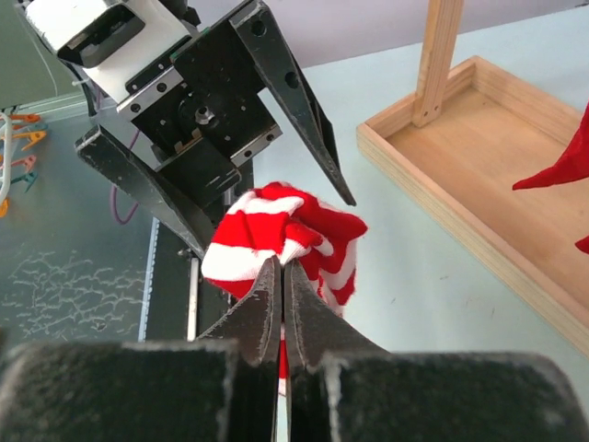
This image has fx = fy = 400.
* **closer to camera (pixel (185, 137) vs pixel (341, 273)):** Pixel (341, 273).
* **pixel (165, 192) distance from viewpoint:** 24 cm.
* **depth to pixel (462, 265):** 50 cm.
